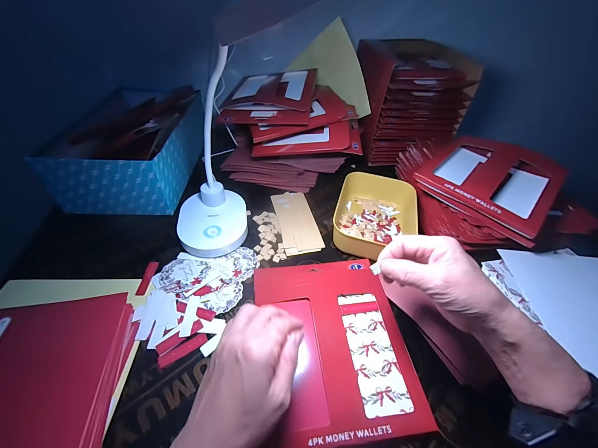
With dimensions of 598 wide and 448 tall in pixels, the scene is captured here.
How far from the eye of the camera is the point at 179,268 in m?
0.42

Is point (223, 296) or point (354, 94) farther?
point (354, 94)

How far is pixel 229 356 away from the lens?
20.8 centimetres

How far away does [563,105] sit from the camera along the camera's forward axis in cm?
60.7

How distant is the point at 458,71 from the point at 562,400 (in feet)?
2.12

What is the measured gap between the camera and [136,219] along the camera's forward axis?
50.7 cm

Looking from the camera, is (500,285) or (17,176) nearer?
(500,285)

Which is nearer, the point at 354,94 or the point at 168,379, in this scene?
the point at 168,379

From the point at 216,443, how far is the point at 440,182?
0.46 metres

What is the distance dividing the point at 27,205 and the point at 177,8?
59.3cm

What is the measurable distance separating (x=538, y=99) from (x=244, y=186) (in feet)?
2.55

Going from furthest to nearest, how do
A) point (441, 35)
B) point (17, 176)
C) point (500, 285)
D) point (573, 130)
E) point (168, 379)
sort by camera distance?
point (441, 35) > point (573, 130) > point (17, 176) > point (500, 285) > point (168, 379)

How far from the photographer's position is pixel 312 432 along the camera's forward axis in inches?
10.85

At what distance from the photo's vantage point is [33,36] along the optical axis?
18.89 inches

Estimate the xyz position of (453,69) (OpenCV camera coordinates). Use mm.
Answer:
(357, -358, 612)

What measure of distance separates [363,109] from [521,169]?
1.150 feet

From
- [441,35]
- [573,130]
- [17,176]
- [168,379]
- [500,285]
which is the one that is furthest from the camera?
[441,35]

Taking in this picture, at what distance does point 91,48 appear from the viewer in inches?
22.81

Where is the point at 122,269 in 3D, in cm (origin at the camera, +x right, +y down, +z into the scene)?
(-28.6, 7.4, 43.0)

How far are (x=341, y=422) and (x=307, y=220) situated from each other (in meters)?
0.32

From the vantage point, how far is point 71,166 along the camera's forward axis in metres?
0.44

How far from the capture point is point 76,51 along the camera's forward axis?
55.3 centimetres

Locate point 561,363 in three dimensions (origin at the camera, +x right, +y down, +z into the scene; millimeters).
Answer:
(216, 115, 218)
